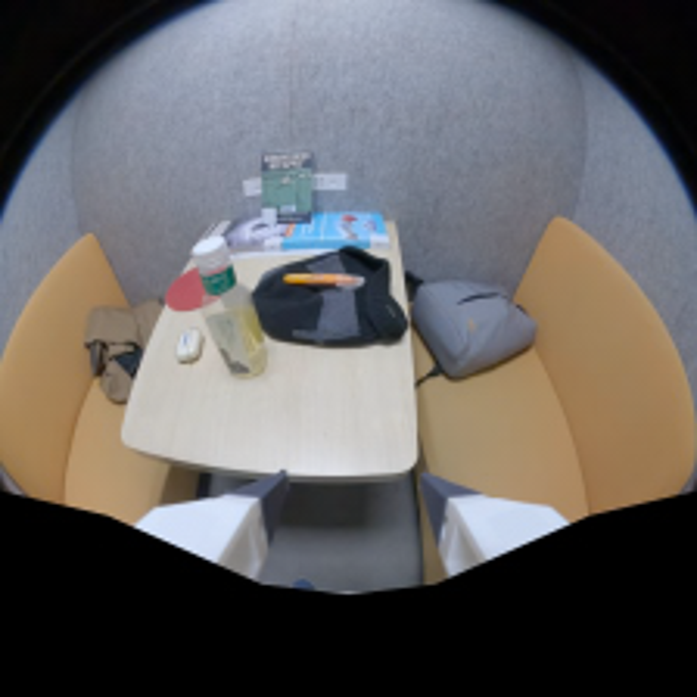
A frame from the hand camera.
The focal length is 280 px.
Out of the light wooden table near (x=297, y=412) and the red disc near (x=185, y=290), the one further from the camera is the red disc.
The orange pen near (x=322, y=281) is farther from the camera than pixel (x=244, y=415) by 126 mm.
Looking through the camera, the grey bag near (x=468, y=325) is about 656 mm away.
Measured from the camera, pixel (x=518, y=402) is 663 mm away.
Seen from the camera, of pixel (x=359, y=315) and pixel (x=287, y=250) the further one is pixel (x=287, y=250).
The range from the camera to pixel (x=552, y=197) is 601 mm.
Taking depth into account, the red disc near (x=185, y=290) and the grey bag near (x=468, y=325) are 690 mm apart.
